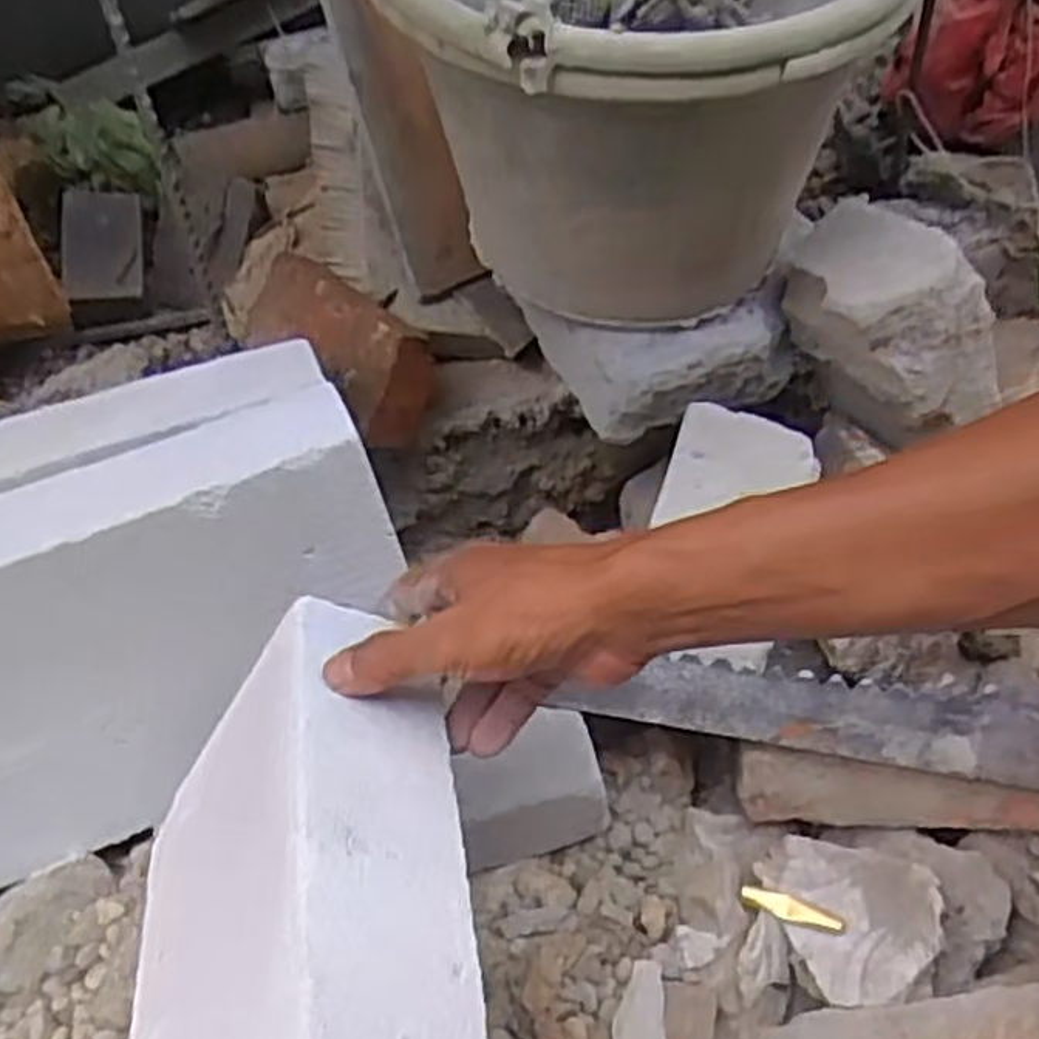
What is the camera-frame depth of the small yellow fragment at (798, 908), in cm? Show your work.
Edges: (740, 890), (842, 932)
Actual size across the line of sight: about 6.2 cm
Size in pixels = sqrt((842 - 740)^2 + (932 - 890)^2) = 110 px
Focal length: about 1070 px
Depth = focal length * actual size / size in pixels = 1070 * 6.2 / 110 = 60.3 cm
